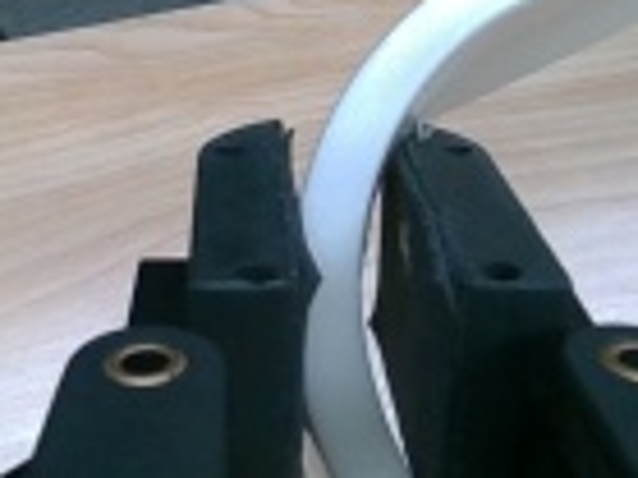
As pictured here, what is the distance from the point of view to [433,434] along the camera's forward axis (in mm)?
84

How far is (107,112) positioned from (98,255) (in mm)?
61

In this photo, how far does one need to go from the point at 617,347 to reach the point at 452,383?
0.041 feet

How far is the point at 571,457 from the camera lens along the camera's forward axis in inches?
2.86

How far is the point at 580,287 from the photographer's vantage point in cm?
35.3

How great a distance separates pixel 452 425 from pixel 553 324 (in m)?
0.011

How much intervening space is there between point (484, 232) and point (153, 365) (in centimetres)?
3.0

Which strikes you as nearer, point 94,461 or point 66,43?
point 94,461

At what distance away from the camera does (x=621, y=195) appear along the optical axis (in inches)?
14.65

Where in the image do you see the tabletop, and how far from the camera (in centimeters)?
(66, 153), 36.7 centimeters

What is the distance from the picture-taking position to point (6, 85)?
14.94 inches

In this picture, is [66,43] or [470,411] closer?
[470,411]

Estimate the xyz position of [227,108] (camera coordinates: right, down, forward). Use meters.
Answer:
(-0.036, -0.051, 0.381)

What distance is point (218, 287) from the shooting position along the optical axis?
78 millimetres

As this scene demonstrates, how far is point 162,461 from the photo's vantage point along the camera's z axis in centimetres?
6.2

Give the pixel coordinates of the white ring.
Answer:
[456,62]

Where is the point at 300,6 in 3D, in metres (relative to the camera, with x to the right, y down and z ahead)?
(-0.008, -0.096, 0.407)

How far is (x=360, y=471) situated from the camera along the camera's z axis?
90 mm
